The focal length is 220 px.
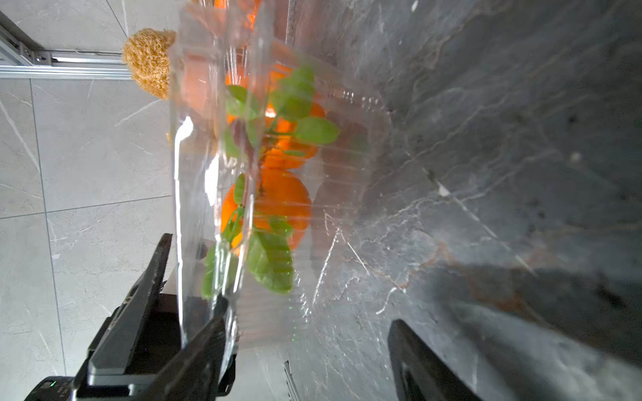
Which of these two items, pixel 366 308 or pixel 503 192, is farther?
pixel 366 308

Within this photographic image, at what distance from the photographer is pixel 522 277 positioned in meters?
0.067

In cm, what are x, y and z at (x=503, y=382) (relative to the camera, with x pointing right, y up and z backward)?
(6.6, -5.7, -7.6)

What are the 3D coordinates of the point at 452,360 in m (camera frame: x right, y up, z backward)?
(0.060, -0.062, -0.094)

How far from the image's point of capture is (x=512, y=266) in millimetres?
69

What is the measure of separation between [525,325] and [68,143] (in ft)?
2.337

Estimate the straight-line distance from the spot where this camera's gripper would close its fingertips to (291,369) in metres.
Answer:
0.474

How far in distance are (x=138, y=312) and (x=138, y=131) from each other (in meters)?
0.514

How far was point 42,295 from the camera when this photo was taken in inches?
17.14

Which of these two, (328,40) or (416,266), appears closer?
(416,266)

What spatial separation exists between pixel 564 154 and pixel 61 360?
73.0 centimetres

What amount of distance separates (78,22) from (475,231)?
26.06 inches

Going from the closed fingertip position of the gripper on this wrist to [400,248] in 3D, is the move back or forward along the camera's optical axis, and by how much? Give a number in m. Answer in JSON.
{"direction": "forward", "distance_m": 0.018}

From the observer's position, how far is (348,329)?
0.184 m

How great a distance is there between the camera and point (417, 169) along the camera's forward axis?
0.097 meters

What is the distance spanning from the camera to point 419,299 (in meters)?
0.106

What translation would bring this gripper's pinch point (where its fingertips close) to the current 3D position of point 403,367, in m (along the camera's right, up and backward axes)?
(0.034, -0.006, 0.012)

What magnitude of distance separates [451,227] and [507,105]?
0.041 metres

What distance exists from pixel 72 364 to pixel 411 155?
0.693m

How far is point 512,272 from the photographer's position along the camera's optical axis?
0.226 feet

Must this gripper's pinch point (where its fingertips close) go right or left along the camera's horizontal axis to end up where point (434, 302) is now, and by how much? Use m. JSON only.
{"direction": "right", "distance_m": 0.054}

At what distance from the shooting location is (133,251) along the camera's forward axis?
1.601 ft

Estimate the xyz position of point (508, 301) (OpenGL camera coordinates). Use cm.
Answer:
(6.3, -3.0, -7.1)

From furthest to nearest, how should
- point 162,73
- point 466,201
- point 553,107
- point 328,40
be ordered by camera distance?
point 162,73 > point 328,40 > point 466,201 > point 553,107

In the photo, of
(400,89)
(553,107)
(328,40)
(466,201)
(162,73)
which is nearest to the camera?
(553,107)

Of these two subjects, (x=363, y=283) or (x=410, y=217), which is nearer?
(x=410, y=217)

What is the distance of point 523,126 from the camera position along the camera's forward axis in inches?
2.42
